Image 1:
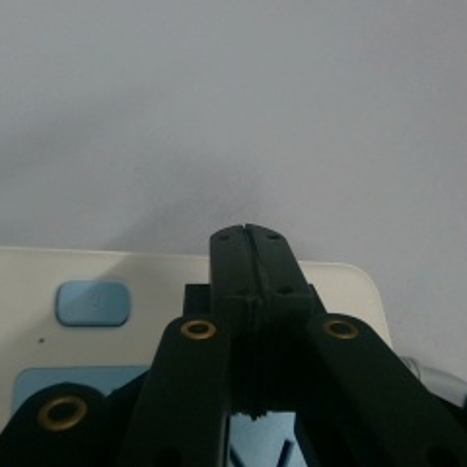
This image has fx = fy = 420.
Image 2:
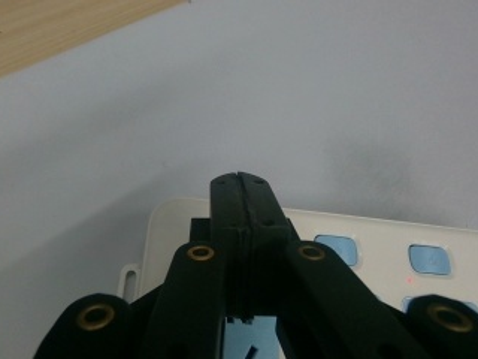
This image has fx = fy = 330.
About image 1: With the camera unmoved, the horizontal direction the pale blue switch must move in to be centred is right.
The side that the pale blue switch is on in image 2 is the right.
